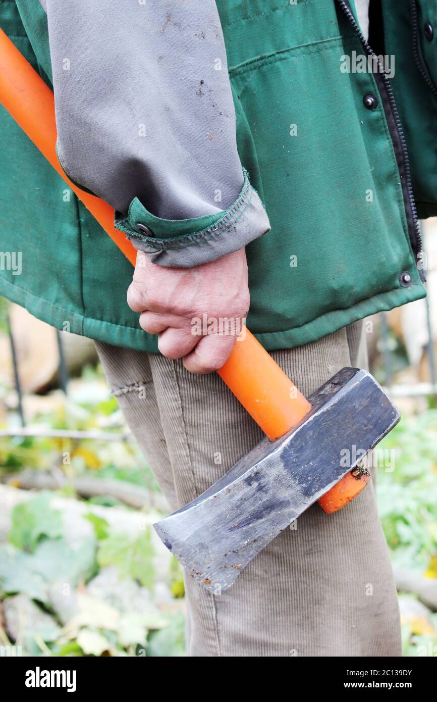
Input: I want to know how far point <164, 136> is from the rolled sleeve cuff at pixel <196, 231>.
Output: 72 mm
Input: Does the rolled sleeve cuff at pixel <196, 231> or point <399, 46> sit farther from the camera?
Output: point <399, 46>
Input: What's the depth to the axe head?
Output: 808 mm
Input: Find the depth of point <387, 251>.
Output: 868 mm
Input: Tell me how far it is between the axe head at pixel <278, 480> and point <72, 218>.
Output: 275 mm
